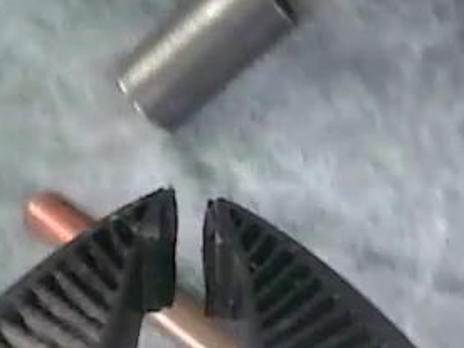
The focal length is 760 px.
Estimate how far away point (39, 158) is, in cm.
16.7
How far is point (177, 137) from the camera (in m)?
0.161
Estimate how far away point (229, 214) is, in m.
0.117
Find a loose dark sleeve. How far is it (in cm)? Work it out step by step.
Location: (204, 42)
Edges: (177, 6), (236, 74)
Size in the image = sqrt((236 - 177)^2 + (74 - 6)^2) = 90 px
Real size: about 1.8 cm
Depth = focal length * real size / size in the image = 760 * 1.8 / 90 = 15.2 cm
